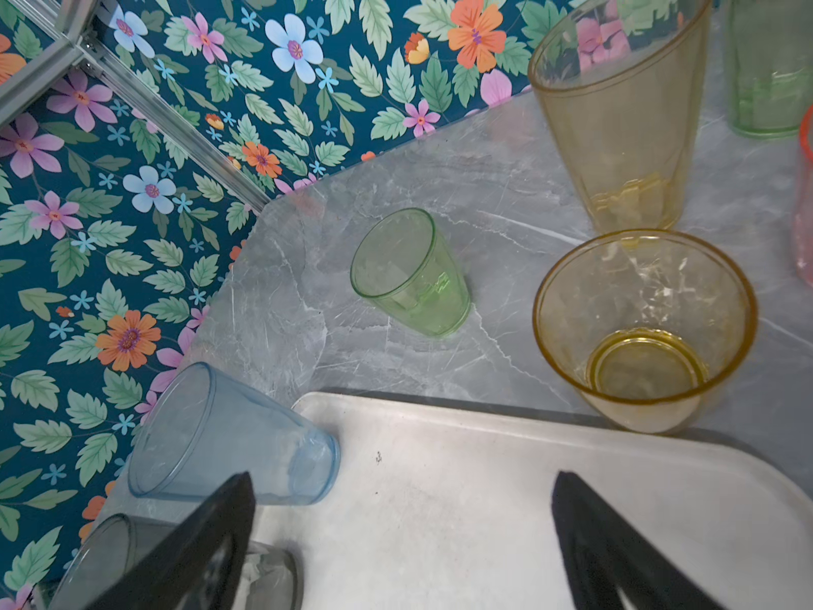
Camera's-eye view: which sideways move, left or right, would risk hitting the short amber tumbler near 667,280?
right
A rope from the camera is just long enough to reach the short amber tumbler near 667,280. Would it reach the short green tumbler near 410,295 too?
no
Suppose a depth sensor read the short amber tumbler near 667,280 as exactly as far away as the short green tumbler near 410,295, and the reading for the short green tumbler near 410,295 was accurate. Was the reading for the short amber tumbler near 667,280 too high or too low?
too high
Reading the image from its left edge, does the short green tumbler near 410,295 come later than the short amber tumbler near 667,280?
no
